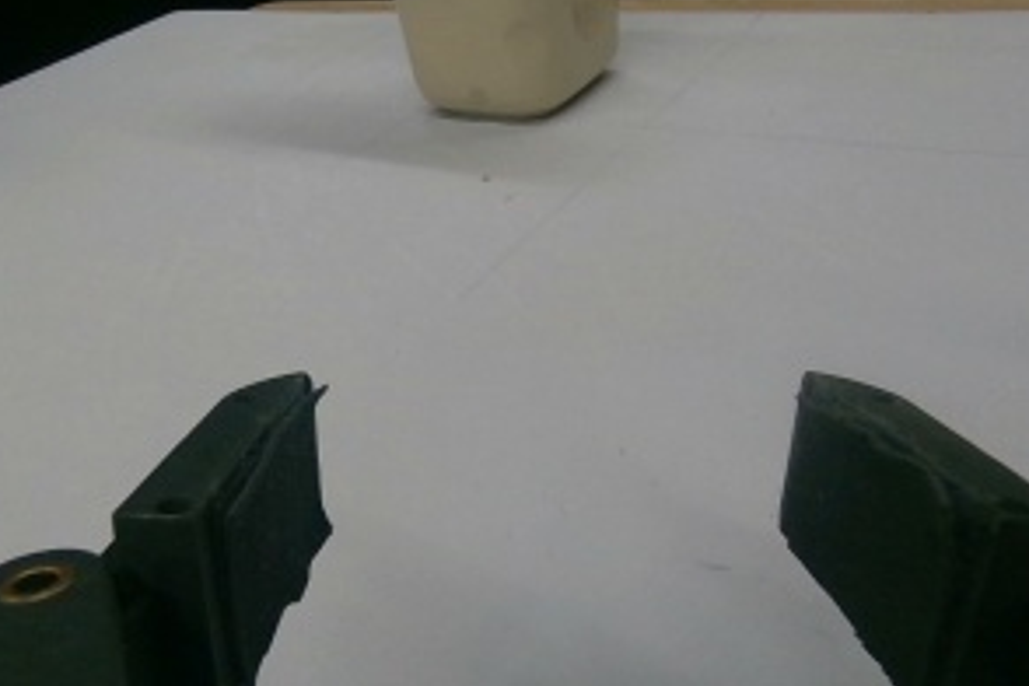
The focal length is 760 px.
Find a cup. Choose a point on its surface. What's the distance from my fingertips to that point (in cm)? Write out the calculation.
Where the fingertips would meet: at (552, 450), depth ≈ 11.2 cm
Cup: at (505, 43), depth ≈ 31.2 cm
Ahead = object depth − fingertip depth = 31.2 − 11.2 = 20.0 cm
Right of the fingertips ≈ -0.3 cm
Down from the fingertips ≈ -15.5 cm
Straight-line distance = √(ahead² + right² + down²) = √(20.0² + (-0.3)² + (-15.5)²) = 25.3 cm
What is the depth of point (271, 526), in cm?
8.2
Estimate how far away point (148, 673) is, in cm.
7.1
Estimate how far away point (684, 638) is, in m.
0.143
